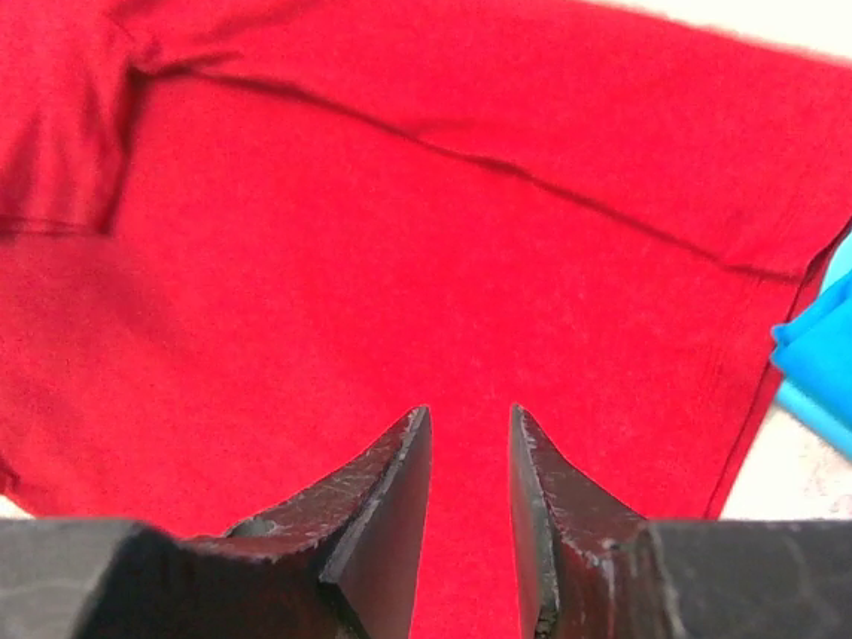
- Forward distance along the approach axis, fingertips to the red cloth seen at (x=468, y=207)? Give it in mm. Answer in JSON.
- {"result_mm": 164}
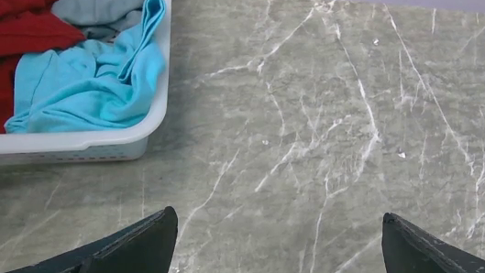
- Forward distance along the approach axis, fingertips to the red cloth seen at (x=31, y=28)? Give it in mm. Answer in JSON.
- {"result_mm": 251}
